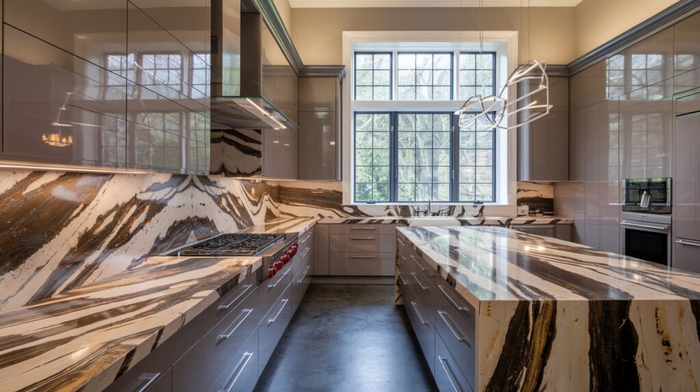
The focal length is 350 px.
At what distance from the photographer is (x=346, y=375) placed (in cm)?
230

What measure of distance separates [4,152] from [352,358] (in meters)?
2.28

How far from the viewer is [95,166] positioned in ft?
3.61

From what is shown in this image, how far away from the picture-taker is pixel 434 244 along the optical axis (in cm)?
236

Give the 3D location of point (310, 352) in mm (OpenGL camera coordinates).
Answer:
(-295, -1157, -2590)

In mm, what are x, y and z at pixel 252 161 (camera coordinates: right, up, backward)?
(-815, 289, -2938)

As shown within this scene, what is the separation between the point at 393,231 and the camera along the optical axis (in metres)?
4.45

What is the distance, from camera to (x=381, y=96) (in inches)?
203

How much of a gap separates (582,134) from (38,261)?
5041mm

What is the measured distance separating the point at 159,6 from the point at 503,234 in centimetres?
278

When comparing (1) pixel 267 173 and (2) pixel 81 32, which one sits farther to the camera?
(1) pixel 267 173

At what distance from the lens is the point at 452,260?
1.82 meters

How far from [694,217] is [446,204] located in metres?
2.52

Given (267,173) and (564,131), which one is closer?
(267,173)

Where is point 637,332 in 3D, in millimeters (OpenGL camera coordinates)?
(955, -455, -1167)

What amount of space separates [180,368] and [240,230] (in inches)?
89.2

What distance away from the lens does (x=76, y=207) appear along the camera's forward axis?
4.59 feet

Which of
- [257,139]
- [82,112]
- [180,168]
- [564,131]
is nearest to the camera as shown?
[82,112]

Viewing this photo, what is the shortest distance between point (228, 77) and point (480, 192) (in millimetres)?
4055

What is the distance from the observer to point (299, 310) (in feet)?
11.4

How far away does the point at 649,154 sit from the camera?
3236 millimetres

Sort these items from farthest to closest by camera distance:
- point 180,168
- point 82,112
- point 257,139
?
point 257,139, point 180,168, point 82,112

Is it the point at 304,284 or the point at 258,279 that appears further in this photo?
the point at 304,284
